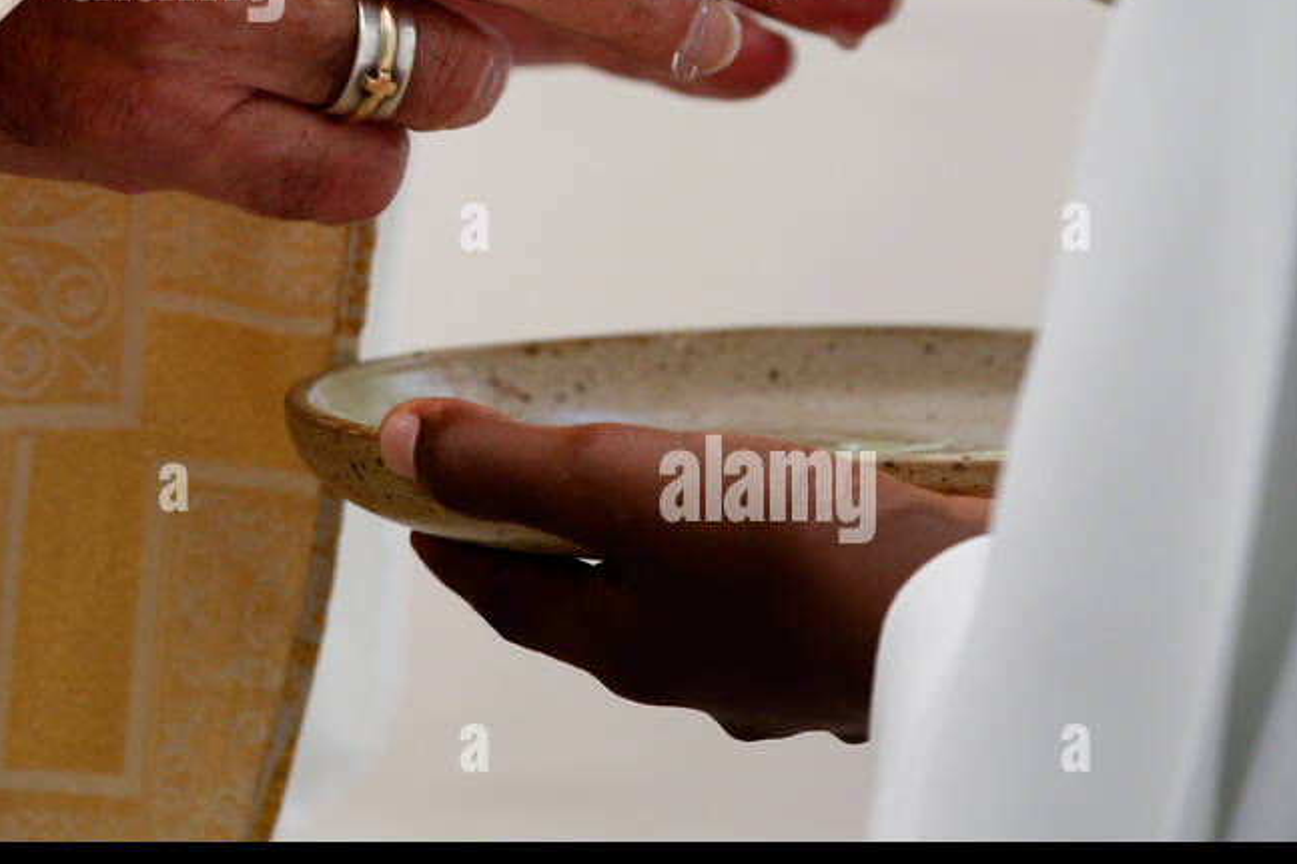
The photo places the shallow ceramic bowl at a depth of 84.5 cm.
